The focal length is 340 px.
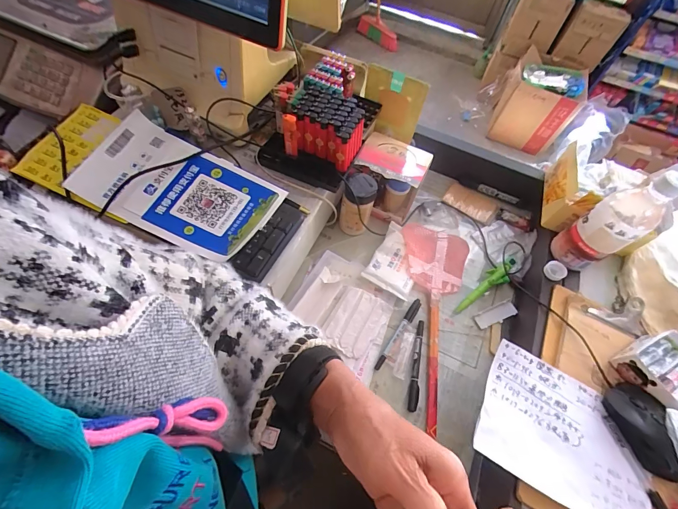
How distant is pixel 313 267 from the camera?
1.949 ft

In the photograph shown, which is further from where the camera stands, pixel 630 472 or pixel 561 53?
pixel 561 53

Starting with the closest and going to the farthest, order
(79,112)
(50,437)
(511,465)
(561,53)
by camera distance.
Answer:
(50,437) → (511,465) → (79,112) → (561,53)

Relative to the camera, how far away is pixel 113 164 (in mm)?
488

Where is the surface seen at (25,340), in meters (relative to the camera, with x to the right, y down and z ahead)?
(-0.142, 0.039, 0.153)

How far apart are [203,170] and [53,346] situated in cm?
38.3

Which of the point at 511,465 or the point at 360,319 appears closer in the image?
the point at 511,465

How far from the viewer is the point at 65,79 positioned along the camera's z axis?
60.5 cm

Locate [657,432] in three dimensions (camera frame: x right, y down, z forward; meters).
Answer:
(0.375, 0.210, 0.397)

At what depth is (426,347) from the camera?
0.54 metres

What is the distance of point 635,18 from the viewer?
1.58 metres

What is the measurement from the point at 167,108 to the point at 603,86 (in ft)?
7.39

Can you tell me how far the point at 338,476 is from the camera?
3.434ft

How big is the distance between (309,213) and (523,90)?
68.72 inches

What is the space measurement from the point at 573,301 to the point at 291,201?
0.45m

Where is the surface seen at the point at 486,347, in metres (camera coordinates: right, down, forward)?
(0.242, 0.152, 0.552)

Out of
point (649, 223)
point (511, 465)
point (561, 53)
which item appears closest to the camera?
point (511, 465)

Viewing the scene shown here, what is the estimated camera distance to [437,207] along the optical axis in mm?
671

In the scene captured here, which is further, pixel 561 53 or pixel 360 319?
pixel 561 53

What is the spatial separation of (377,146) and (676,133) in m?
2.16

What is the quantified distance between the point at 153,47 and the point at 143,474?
59.0 cm

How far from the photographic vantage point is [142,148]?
50.5cm

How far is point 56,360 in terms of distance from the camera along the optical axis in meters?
0.16
